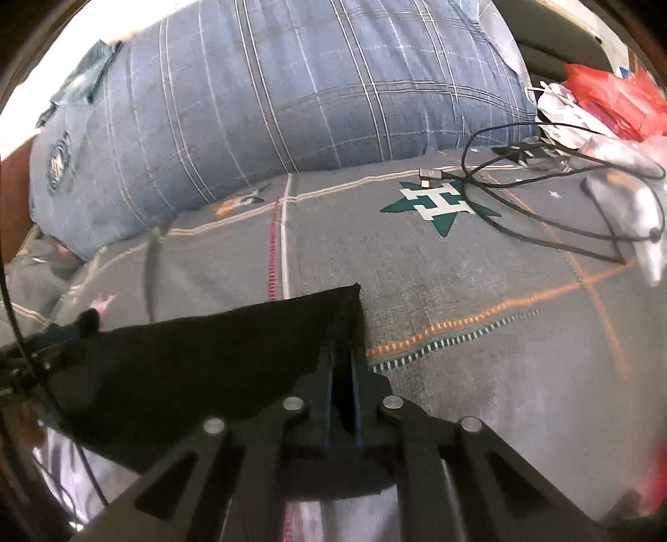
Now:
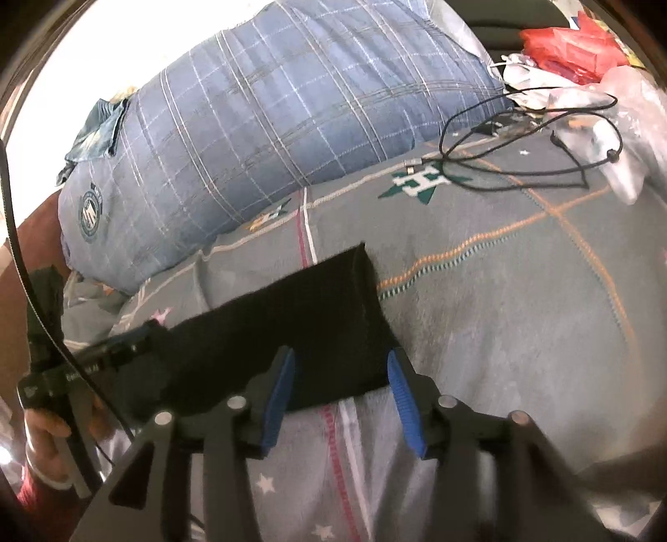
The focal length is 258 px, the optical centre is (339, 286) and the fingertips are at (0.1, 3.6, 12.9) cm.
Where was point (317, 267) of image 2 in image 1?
[291, 302]
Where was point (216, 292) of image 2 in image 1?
[161, 290]
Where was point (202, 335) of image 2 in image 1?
[137, 352]
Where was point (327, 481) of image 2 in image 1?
out of view
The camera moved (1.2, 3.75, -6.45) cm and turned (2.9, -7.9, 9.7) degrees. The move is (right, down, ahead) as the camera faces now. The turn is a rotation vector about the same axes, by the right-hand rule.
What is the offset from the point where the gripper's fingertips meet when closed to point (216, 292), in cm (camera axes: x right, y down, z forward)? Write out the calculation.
Same point in image 1: (161, 290)
Lens distortion: too large to triangulate
Estimated depth: about 29.7 cm
Right of the camera: about -15.4 cm
Down from the camera: about 0.7 cm
From the fingertips = (right, down, depth) - fingertips = (-15.4, 0.7, 29.7) - (0.1, 3.6, 12.9) = (-15.5, -2.9, 16.8) cm
Would the fingertips close on that exact spot? no
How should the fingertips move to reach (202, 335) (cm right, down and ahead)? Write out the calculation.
Same point in image 1: (137, 352)
Lens distortion: too large to triangulate
Estimated depth: about 22.2 cm
Right of the camera: about -13.3 cm
Down from the camera: about 4.7 cm
From the fingertips = (right, down, depth) - fingertips = (-13.3, 4.7, 22.2) - (0.1, 3.6, 12.9) = (-13.4, 1.1, 9.3) cm
Would the fingertips close on that exact spot? no
